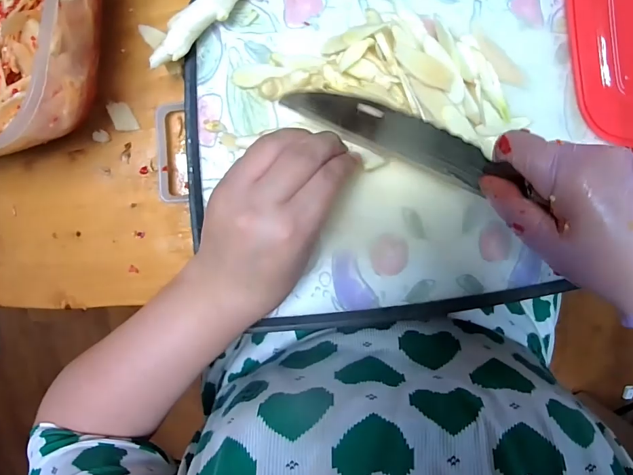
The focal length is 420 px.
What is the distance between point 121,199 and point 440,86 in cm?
27.5

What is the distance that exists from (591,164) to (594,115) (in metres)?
0.178

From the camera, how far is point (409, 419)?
9.23 inches

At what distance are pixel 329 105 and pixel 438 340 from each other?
8.10 inches

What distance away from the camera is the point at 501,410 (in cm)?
23.9

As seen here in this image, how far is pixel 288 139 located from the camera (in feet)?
0.807

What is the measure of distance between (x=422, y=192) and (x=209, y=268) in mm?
167

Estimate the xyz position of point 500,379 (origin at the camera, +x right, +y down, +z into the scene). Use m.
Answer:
(0.133, 0.109, 0.278)

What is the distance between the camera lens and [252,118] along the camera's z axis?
0.309m

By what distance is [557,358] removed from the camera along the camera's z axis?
1152mm

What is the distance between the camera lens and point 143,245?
0.336m

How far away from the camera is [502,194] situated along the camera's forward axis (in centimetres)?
21.7

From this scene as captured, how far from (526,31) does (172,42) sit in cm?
29.2

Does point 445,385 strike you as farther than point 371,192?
No

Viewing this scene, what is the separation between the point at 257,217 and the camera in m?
0.228

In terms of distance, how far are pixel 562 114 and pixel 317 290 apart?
0.256 m

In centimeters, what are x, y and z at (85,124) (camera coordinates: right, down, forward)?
(-20.7, -9.3, 32.1)

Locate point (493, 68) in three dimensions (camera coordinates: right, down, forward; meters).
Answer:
(0.140, -0.133, 0.294)

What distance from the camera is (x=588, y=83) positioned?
291mm
